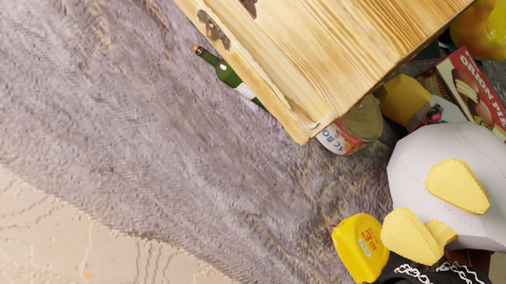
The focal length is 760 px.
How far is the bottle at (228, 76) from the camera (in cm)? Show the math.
Edges: (198, 44), (259, 107)
Real span ≈ 8.7 cm
Span in pixels = √((259 − 198)² + (107 − 44)²) = 88 px
Distance = focal length × real span ÷ span in pixels = 760 × 8.7 ÷ 88 = 75.1 cm
